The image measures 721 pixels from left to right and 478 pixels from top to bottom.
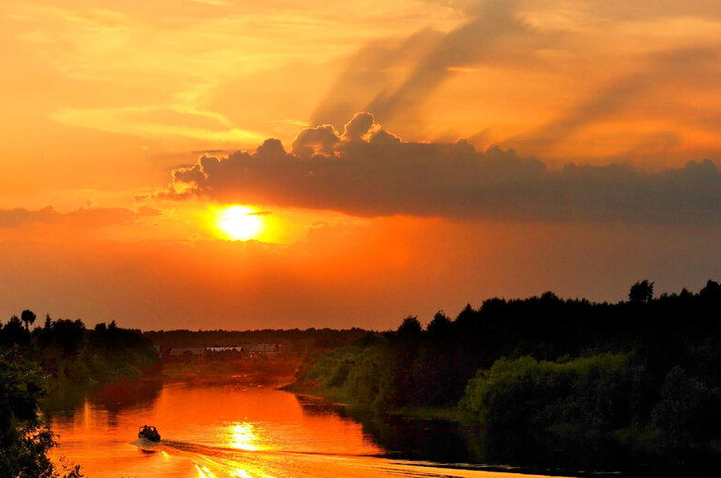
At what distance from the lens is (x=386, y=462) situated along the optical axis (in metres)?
67.4

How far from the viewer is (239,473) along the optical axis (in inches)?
2565

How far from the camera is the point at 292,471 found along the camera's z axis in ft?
210

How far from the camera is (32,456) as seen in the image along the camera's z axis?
133ft

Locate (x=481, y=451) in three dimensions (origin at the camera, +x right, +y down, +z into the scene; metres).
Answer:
(10.07, 17.82, 77.59)

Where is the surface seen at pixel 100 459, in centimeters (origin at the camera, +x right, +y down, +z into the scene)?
(-2057, 1750, 7182)

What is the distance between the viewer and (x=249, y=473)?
64558 millimetres

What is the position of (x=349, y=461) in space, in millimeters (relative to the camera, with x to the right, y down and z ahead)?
(-857, 16644, 68659)

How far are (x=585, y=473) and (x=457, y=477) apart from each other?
35.6 ft

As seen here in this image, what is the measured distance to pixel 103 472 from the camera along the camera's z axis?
211 ft

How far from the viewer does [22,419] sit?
154 ft

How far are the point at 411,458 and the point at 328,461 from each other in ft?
24.4

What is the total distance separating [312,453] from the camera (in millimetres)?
75204

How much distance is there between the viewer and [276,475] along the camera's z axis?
62.6 m
